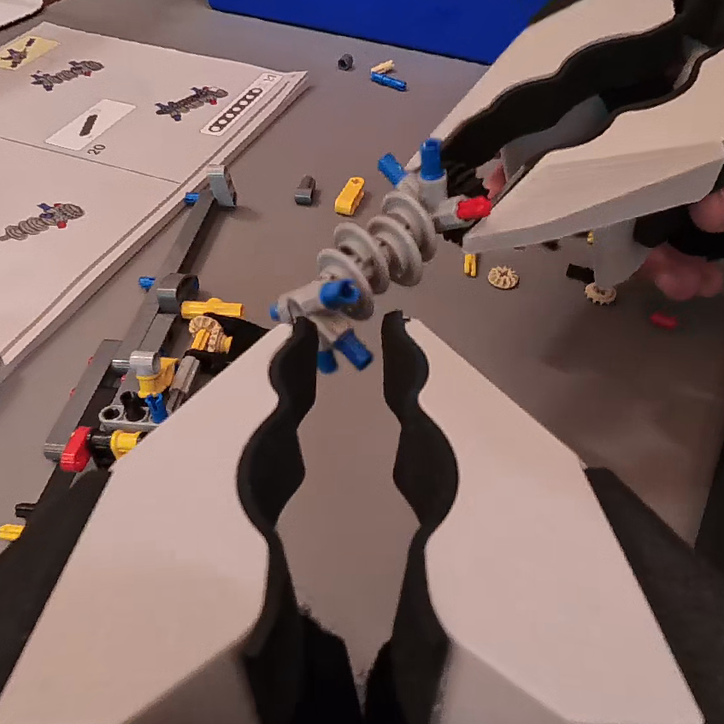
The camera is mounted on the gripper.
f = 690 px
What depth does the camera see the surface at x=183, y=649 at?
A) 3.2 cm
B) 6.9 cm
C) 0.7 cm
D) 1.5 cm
B
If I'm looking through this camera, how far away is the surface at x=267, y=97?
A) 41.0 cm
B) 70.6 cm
A
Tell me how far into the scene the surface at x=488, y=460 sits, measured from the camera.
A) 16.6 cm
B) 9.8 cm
B
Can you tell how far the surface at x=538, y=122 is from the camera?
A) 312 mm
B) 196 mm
B
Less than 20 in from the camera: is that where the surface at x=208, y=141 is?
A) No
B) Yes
B
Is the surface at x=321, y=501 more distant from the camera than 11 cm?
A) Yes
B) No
A
